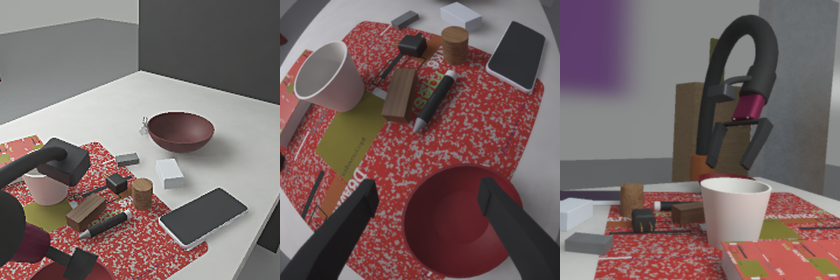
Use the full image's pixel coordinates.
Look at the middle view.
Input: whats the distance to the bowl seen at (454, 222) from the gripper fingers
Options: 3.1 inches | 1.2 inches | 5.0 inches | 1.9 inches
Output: 3.1 inches
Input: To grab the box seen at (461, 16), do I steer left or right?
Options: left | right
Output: right
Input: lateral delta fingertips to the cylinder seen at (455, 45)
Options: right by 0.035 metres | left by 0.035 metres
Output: right by 0.035 metres
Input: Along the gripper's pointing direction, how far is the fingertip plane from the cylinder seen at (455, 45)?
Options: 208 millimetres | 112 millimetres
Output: 112 millimetres
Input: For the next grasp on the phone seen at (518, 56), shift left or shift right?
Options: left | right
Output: right
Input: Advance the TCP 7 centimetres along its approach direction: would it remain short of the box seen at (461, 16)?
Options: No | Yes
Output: Yes
